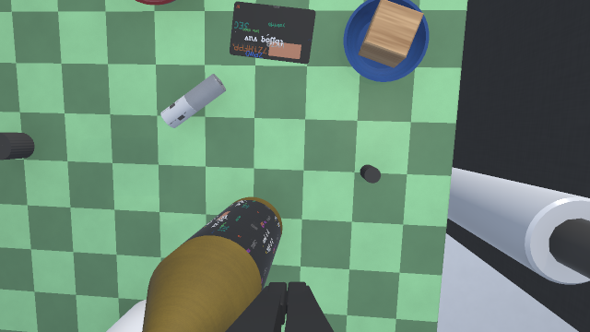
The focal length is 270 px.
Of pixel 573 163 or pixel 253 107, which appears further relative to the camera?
pixel 573 163

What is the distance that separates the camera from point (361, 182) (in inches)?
11.66

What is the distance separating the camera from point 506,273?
61.6cm

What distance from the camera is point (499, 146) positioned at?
657 millimetres

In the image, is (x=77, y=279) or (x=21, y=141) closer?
(x=21, y=141)

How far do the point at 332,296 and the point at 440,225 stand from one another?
5.66 inches

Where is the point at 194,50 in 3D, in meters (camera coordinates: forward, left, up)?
(0.294, 0.109, 0.125)

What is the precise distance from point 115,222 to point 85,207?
0.04 meters

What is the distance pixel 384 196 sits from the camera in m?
0.30

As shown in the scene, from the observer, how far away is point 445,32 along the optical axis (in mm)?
274

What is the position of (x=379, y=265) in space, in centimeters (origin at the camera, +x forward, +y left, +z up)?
(30.5, -9.4, -11.1)

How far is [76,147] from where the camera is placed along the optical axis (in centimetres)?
31.6

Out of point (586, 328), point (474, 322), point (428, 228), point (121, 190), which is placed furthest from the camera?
point (474, 322)

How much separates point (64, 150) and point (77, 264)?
5.45 inches

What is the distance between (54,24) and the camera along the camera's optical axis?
303 millimetres

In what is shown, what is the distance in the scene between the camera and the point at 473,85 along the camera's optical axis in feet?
2.54

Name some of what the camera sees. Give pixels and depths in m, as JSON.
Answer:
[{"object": "cube", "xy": [390, 33], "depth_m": 0.236}, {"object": "battery", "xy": [193, 100], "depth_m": 0.280}, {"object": "bowl", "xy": [371, 65], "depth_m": 0.279}, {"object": "cap", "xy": [370, 173], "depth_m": 0.267}, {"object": "bottle", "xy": [215, 271], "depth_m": 0.157}, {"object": "card", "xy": [272, 32], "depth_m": 0.285}]

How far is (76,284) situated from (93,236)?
0.223 feet
